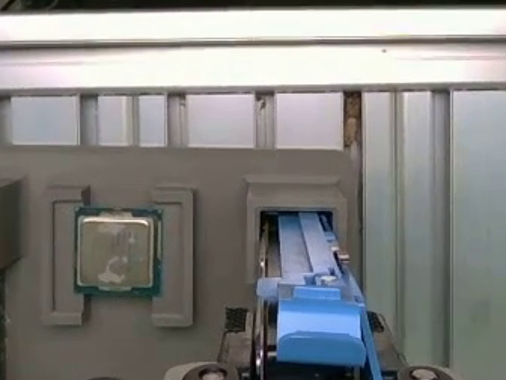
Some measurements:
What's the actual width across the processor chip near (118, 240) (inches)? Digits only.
1.4
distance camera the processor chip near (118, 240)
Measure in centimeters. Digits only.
25.1
